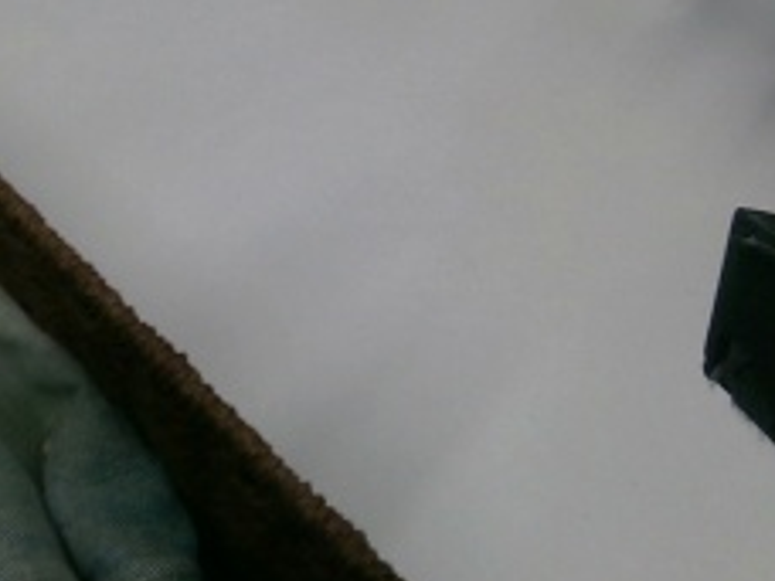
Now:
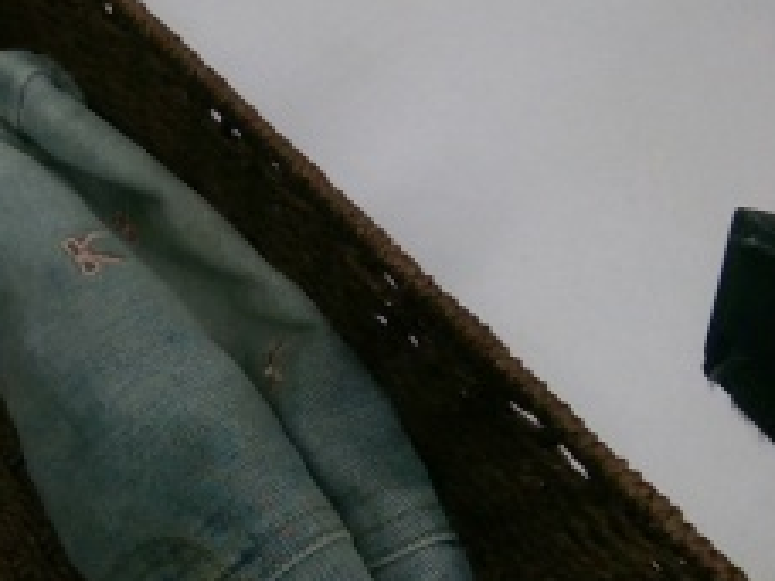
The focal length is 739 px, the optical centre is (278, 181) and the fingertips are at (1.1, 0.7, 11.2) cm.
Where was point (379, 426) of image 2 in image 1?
[143, 493]
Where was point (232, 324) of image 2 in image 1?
[13, 397]
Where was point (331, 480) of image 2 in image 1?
[79, 550]
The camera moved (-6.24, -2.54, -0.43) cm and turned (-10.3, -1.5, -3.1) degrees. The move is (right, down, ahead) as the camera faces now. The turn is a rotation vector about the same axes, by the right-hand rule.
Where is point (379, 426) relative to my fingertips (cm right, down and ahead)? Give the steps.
Same point in image 1: (143, 493)
Lens distortion: small
Without the rotation = (143, 493) rotated by (10.3, 1.5, 3.1) degrees = (158, 338)
Disparity in x = 158 − 379 = -221 px
Pixels from centre = 158 − 278 = -120 px
Depth = (focal length × move right − pixels from centre × move ahead) / disparity = (739 × (-6.24) − (-120) × (-0.43)) / (-221) = (-4611.36 − 51.6) / (-221) = -4662.96 / (-221) = 21.1 cm
Right of the camera = (x − centre x) × depth / focal length = (379 − 278) × 21.1 / 739 = 2.9 cm
Down from the camera = (y − centre y) × depth / focal length = (426 − 181) × 21.1 / 739 = 7.0 cm
From the fingertips = (right, down, depth) − fingertips = (2.9, 7.0, 21.1) − (1.1, 0.7, 11.2) = (1.8, 6.3, 9.9) cm
If I closed now, would that point be between the fingertips? no
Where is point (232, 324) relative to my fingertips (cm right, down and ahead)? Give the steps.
Same point in image 1: (13, 397)
Lens distortion: small
Without the rotation = (13, 397) rotated by (10.3, 1.5, 3.1) degrees = (36, 244)
Disparity in x = 36 − 232 = -196 px
Pixels from centre = 36 − 278 = -242 px
Depth = (focal length × move right − pixels from centre × move ahead) / disparity = (739 × (-6.24) − (-242) × (-0.43)) / (-196) = (-4611.36 − 104.06) / (-196) = -4715.42 / (-196) = 24.1 cm
Right of the camera = (x − centre x) × depth / focal length = (232 − 278) × 24.1 / 739 = -1.5 cm
Down from the camera = (y − centre y) × depth / focal length = (324 − 181) × 24.1 / 739 = 4.7 cm
From the fingertips = (right, down, depth) − fingertips = (-1.5, 4.7, 24.1) − (1.1, 0.7, 11.2) = (-2.6, 4.0, 12.9) cm
If I closed now, would that point be between the fingertips? no
